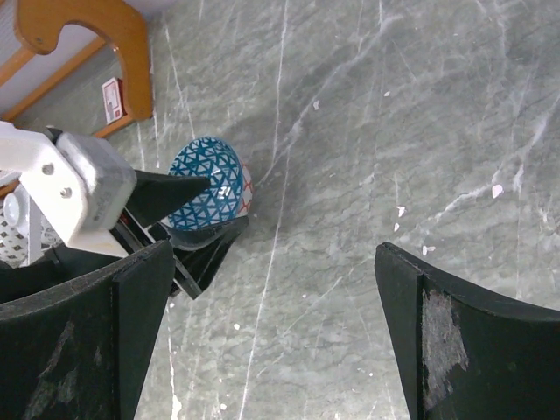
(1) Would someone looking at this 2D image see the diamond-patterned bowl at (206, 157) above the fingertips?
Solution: yes
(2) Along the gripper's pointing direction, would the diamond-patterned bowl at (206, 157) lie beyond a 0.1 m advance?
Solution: yes
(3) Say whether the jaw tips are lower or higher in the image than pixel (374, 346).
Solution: higher
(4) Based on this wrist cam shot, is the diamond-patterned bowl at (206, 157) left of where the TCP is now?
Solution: yes
